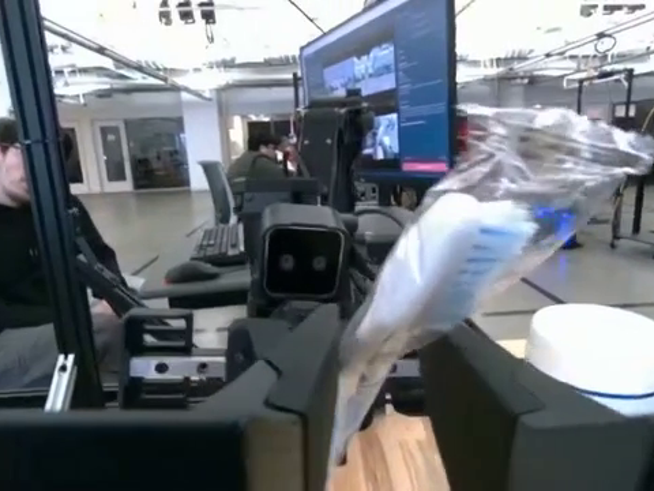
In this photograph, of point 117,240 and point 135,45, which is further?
point 135,45

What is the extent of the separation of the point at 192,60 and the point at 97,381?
493.3 centimetres

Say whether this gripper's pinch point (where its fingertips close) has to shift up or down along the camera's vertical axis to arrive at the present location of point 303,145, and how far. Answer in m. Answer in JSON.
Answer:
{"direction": "up", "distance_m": 0.121}

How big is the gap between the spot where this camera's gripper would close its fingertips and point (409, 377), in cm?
52.4

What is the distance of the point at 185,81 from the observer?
496.1 centimetres

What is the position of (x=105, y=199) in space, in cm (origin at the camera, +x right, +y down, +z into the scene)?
(-261.4, -54.0, 527.2)

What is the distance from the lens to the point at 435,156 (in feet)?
3.02

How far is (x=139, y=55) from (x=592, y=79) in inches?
193.67

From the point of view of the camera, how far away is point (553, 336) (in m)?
0.35

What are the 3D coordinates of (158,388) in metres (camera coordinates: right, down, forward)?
(-0.088, 0.075, 0.234)

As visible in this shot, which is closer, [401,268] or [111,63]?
[401,268]

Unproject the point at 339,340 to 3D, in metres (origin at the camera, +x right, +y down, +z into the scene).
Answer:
(0.003, 0.020, 0.092)

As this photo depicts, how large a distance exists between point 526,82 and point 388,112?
4.68m

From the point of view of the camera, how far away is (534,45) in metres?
4.75

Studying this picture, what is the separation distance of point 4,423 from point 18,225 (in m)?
1.53

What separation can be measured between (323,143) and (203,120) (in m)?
5.00

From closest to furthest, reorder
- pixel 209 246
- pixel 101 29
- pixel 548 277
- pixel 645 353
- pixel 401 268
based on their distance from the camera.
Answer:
pixel 401 268 < pixel 645 353 < pixel 209 246 < pixel 548 277 < pixel 101 29

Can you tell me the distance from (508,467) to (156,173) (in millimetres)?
5649

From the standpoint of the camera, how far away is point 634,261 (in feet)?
13.57

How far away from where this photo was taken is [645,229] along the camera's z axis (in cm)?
467.6

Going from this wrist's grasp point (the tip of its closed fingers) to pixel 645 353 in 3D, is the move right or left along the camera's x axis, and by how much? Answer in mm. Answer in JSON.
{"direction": "right", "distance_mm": 221}

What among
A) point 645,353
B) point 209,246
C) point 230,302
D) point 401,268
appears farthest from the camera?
point 209,246

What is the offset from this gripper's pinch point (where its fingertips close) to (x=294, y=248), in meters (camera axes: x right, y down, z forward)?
(-0.031, -0.017, 0.138)

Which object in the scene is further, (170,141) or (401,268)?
(170,141)

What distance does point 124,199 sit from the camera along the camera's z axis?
528.1 centimetres

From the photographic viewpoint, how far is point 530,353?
36.8 centimetres

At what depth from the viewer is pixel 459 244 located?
0.241 feet
